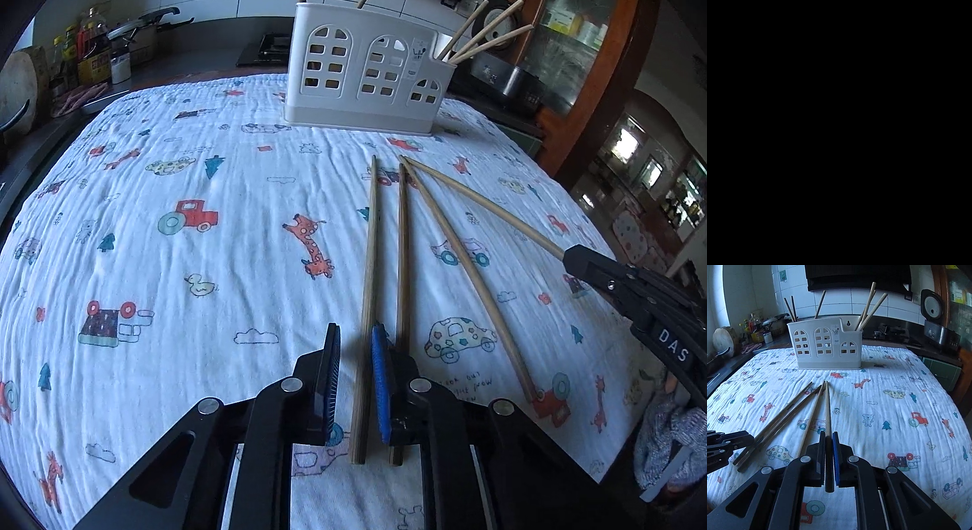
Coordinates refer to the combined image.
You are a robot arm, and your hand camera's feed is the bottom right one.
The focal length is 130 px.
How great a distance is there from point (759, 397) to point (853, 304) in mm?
1098

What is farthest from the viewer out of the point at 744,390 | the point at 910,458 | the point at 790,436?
the point at 744,390

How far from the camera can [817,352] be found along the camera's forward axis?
31.6cm

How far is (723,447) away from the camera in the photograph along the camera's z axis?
0.323 feet

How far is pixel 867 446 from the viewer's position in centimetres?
16.7

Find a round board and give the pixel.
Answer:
[723, 340]

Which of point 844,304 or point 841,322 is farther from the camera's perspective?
point 844,304

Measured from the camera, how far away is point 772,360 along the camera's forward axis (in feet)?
1.46

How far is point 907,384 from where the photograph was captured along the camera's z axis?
28.7 cm

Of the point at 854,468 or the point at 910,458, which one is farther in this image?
the point at 910,458

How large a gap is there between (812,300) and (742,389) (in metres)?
1.06

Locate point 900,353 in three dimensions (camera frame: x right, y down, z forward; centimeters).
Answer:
(25.4, -18.3, 45.5)

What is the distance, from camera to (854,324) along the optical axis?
1.004ft

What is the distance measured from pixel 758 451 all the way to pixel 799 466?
0.15 meters

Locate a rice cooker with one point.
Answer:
[931,308]

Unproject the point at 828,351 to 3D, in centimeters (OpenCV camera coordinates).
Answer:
(-2.6, -12.2, 31.1)

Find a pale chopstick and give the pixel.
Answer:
(827,408)

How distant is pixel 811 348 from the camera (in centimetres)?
31.0

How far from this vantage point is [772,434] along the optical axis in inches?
7.17

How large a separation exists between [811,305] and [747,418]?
45.31 inches
